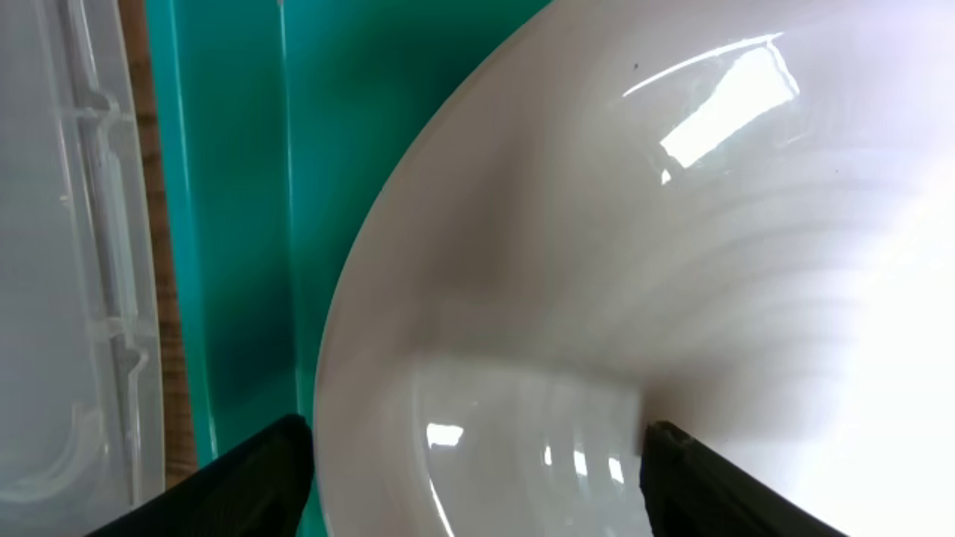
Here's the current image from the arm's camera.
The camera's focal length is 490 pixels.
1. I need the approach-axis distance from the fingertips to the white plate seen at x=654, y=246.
1.0 centimeters.
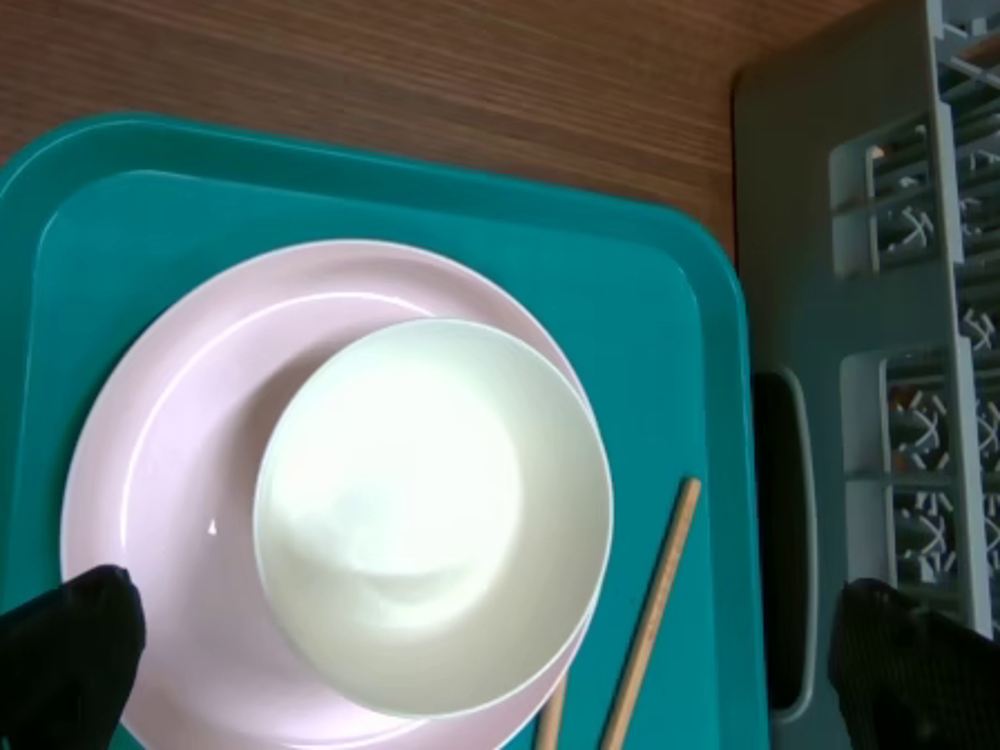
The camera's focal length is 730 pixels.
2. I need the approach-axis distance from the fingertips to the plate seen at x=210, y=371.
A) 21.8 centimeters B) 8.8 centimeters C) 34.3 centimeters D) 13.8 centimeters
D)
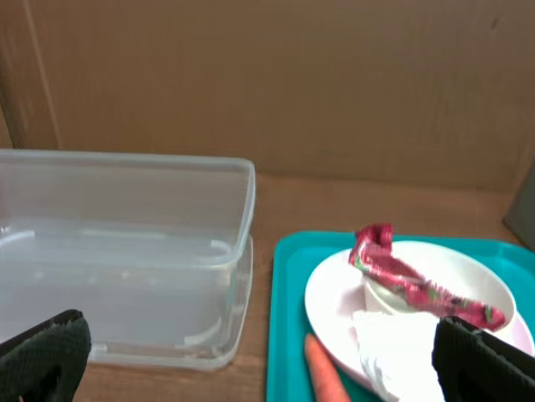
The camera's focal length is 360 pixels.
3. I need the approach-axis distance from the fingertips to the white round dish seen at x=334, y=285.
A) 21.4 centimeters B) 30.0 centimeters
A)
